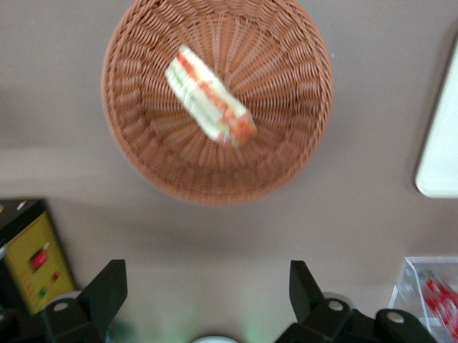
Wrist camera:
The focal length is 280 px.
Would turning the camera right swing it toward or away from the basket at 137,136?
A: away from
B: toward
A
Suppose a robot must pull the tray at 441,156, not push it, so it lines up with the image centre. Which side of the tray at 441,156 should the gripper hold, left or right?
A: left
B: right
A
